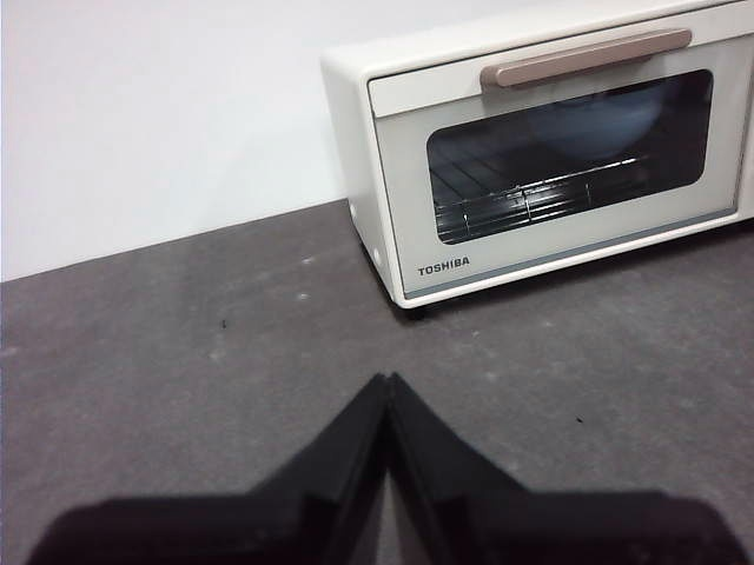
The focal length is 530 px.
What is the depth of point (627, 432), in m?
0.309
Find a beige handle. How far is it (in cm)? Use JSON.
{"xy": [642, 46], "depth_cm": 33.9}
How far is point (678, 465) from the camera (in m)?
0.284
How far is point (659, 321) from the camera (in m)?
0.393
